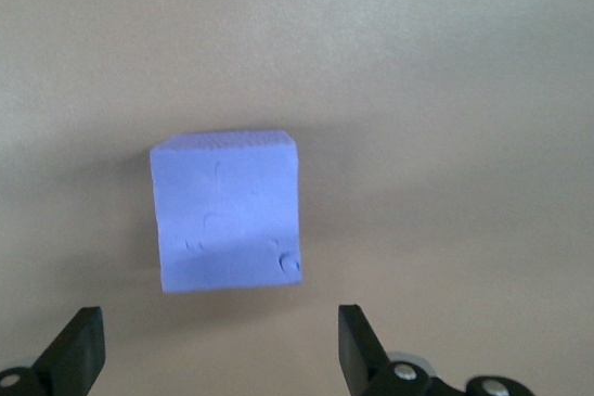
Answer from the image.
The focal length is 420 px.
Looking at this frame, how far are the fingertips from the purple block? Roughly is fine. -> 0.05 m
